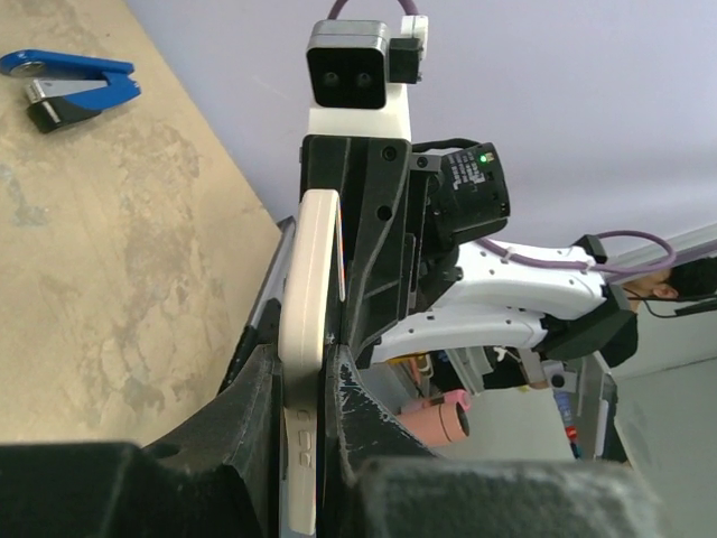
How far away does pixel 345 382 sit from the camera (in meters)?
0.108

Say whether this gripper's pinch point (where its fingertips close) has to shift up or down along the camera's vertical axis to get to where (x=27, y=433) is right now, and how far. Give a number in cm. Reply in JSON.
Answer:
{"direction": "down", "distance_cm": 8.5}

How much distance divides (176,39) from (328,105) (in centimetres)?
49.0

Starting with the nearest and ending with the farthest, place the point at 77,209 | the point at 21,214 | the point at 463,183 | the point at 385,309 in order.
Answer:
the point at 385,309 < the point at 463,183 < the point at 21,214 < the point at 77,209

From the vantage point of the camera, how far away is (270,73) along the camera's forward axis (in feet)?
2.185

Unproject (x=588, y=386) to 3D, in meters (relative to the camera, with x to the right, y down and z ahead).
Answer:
(0.362, 0.185, 0.774)

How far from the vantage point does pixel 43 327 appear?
347 mm

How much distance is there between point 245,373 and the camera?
0.369 feet

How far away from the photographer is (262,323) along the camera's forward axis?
614 mm

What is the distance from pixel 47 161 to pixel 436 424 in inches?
26.55

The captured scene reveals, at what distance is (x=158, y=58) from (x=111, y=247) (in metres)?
0.319

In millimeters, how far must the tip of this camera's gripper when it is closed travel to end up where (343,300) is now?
70

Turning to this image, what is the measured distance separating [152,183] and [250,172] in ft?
0.807

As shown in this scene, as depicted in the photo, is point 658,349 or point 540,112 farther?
point 658,349

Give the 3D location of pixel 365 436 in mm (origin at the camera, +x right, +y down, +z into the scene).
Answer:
(1, 28, 79)

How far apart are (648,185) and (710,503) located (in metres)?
2.819

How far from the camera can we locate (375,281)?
0.844 ft

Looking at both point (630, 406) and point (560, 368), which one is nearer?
point (560, 368)

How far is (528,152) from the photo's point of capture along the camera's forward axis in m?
0.700

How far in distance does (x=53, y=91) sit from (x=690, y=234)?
85.2 centimetres

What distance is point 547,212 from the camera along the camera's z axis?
2.474 feet

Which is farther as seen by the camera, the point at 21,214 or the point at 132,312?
the point at 132,312

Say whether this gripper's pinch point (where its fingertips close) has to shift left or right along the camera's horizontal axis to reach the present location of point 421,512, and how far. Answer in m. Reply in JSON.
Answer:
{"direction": "right", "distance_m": 0.020}

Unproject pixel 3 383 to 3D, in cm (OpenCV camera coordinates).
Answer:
(-23.9, 7.7, 30.8)

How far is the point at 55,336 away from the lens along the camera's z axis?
354 mm

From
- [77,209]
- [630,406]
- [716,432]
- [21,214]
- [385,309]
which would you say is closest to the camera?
[385,309]

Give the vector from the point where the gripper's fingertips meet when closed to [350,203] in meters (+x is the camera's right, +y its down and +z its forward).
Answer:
(0.011, -0.060, 0.100)
